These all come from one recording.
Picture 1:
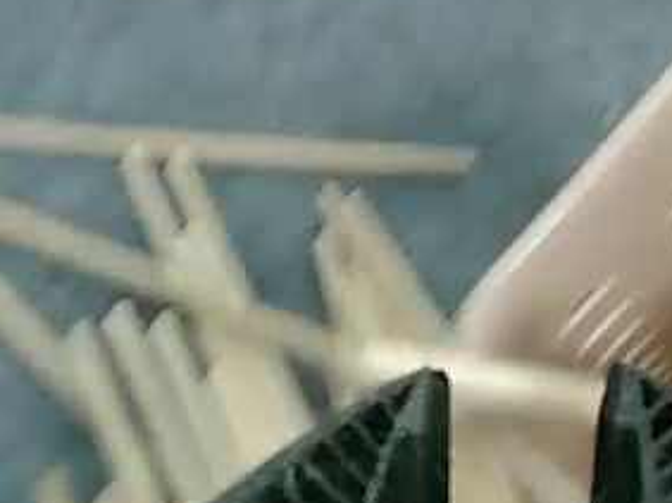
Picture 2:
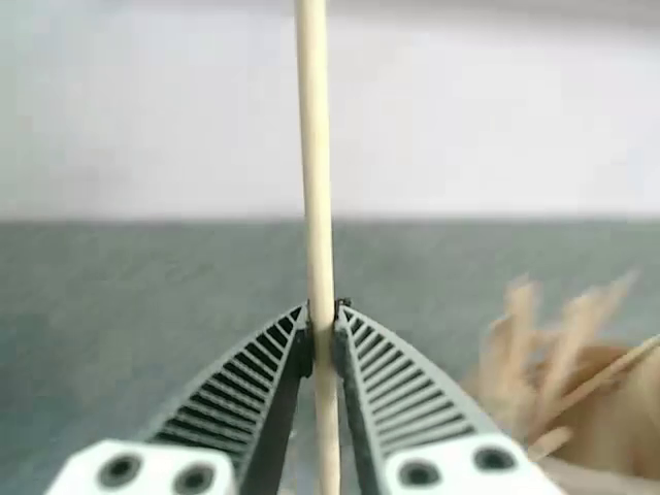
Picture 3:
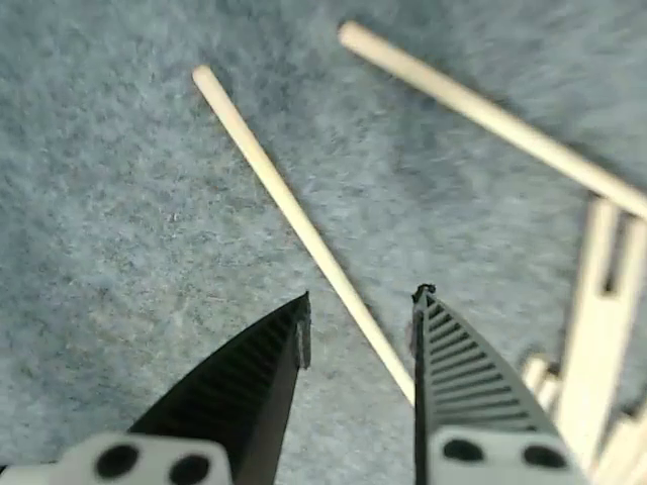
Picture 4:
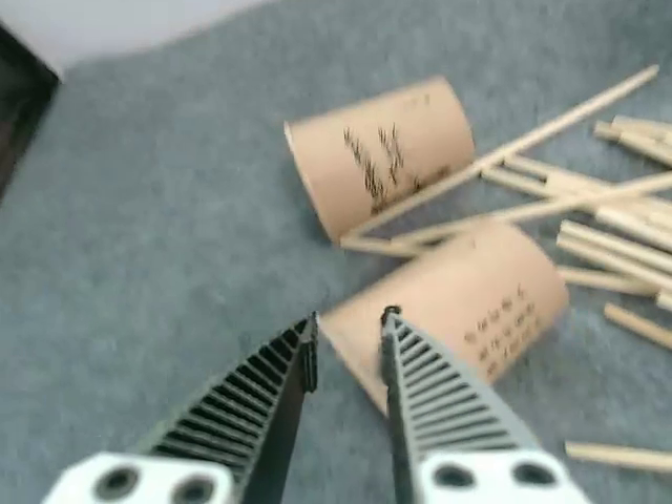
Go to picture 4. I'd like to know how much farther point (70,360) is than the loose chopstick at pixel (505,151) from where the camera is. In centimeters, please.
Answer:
7.3
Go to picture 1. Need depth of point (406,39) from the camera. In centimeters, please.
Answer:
35.3
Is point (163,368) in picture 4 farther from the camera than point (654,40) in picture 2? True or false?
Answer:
False.
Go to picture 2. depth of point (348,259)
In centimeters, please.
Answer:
46.5
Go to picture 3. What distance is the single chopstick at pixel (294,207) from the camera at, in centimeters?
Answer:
14.6
